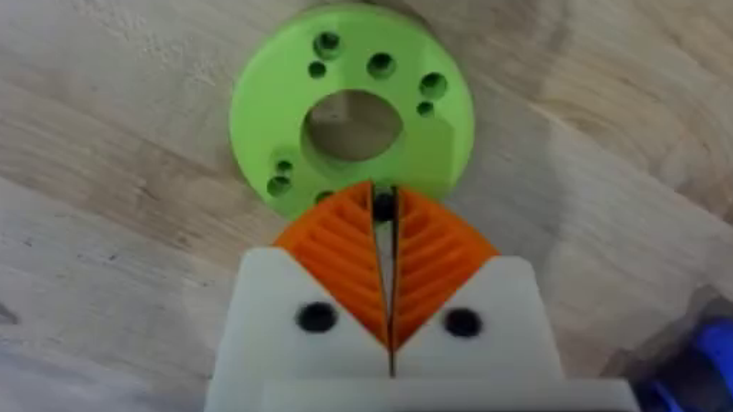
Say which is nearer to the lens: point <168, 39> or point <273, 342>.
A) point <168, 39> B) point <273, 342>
B

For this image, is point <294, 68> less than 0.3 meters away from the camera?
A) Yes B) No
A

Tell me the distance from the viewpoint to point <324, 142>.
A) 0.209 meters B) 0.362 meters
A

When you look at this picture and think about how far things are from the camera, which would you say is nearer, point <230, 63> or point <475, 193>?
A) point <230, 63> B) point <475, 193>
A

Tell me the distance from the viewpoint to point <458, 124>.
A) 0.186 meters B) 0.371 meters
A

